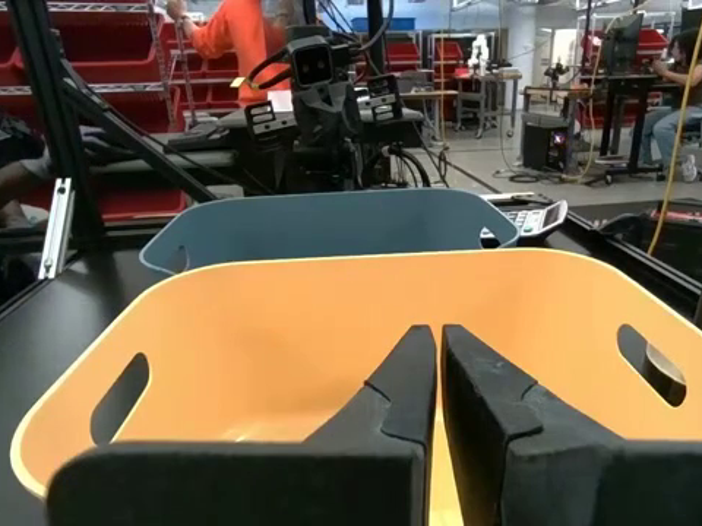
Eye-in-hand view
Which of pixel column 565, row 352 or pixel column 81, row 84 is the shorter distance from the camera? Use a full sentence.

Between pixel column 565, row 352 and pixel column 81, row 84, the one closer to the camera is pixel column 565, row 352.

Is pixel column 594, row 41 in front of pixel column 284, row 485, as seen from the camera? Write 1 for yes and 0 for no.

0

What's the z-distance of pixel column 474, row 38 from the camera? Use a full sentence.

The z-distance from the camera to pixel column 474, row 38 is 407.4cm.

